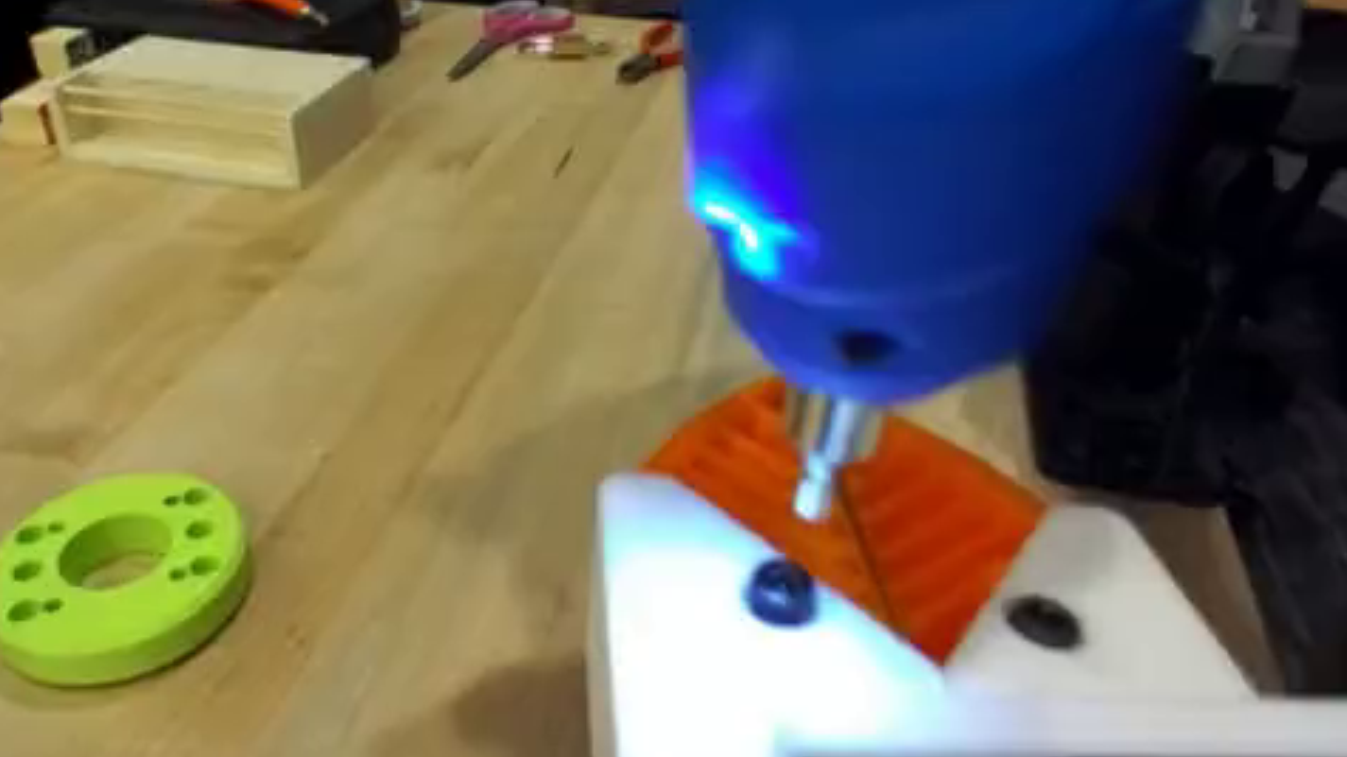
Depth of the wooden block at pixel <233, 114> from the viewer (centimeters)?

65.4

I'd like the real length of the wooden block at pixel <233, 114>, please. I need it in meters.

0.207

